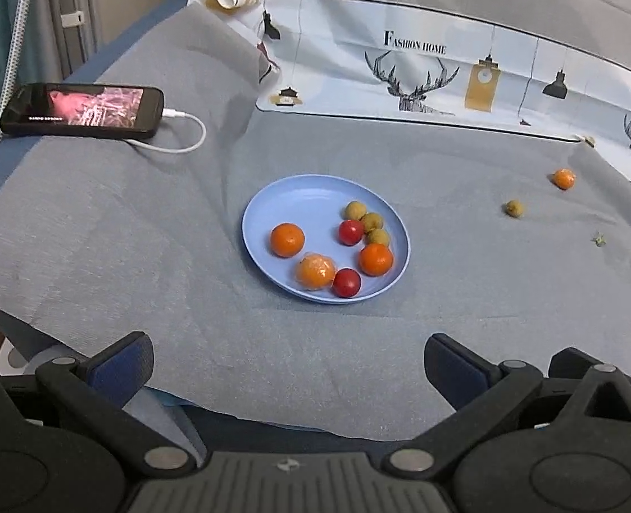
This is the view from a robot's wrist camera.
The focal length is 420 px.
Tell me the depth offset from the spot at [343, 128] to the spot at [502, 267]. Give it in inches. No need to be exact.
-6 in
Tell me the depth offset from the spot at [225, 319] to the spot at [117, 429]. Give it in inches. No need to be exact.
-12 in
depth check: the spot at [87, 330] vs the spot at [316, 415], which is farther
the spot at [316, 415]
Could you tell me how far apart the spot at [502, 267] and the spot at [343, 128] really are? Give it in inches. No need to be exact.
13 in
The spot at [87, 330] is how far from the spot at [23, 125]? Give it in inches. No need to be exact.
8 in
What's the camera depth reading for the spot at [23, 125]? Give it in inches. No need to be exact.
12 in
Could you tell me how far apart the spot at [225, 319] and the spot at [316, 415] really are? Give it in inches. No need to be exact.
5 in
